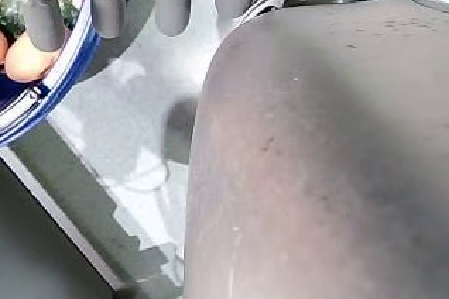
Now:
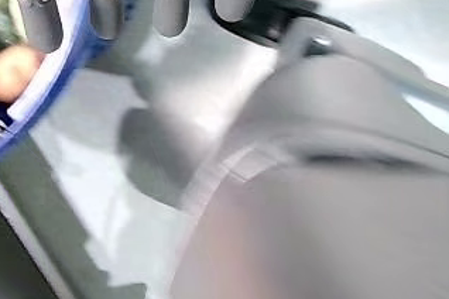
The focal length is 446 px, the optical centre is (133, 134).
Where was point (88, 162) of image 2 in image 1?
[108, 137]
